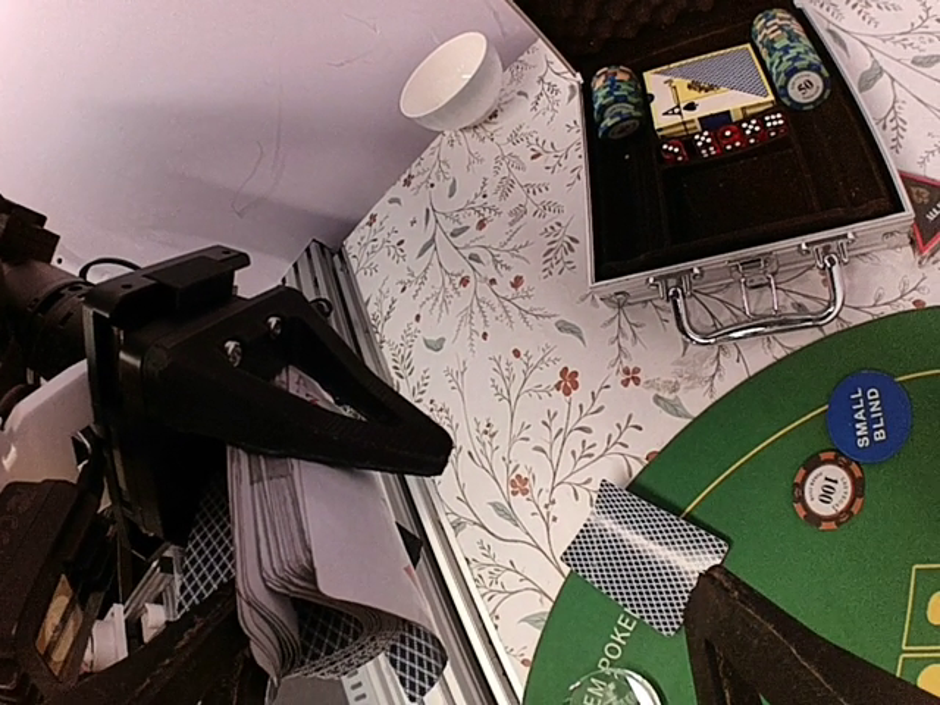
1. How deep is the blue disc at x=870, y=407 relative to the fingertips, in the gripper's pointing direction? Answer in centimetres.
10.6 cm from the fingertips.
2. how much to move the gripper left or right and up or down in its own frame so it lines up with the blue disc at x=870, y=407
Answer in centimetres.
Move 20.4 cm to the right and 2.5 cm down.
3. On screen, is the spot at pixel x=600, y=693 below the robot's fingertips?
Yes.
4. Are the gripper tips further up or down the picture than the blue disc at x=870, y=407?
In the picture, the gripper tips appear further down.
